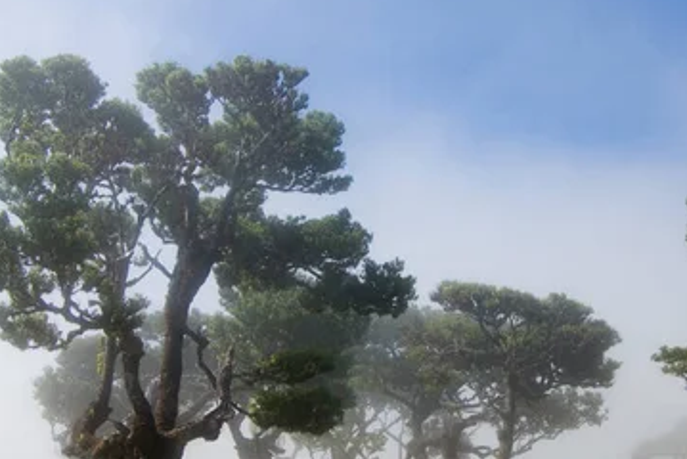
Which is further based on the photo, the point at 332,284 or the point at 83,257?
the point at 332,284

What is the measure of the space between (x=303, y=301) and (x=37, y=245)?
13.8 meters

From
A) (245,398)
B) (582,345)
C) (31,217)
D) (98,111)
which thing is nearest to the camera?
(31,217)

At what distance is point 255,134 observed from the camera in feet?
122

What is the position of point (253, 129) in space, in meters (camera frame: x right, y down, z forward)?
(-4.52, -5.12, 36.89)

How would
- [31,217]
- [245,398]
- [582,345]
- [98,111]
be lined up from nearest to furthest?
[31,217]
[98,111]
[582,345]
[245,398]

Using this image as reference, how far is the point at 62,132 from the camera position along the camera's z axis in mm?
36540

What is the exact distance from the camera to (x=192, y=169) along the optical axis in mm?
37329

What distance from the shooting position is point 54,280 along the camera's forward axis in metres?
30.6

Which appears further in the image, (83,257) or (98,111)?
(98,111)

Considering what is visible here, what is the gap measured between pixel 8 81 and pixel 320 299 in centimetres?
1867

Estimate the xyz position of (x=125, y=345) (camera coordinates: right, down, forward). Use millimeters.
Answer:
(-9181, 4946, 30943)

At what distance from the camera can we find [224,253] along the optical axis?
3739 cm

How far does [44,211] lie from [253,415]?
12195 millimetres

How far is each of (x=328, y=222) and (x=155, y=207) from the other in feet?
29.5

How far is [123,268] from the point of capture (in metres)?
34.6

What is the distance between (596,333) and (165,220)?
1698 inches

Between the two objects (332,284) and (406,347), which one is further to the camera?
(406,347)

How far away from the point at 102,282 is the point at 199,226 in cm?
803

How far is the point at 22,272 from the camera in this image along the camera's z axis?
30353 millimetres

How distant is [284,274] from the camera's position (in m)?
38.7

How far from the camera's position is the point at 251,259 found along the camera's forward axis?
38.1 meters

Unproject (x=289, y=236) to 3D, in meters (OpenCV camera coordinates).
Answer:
(-2.76, 0.38, 37.72)
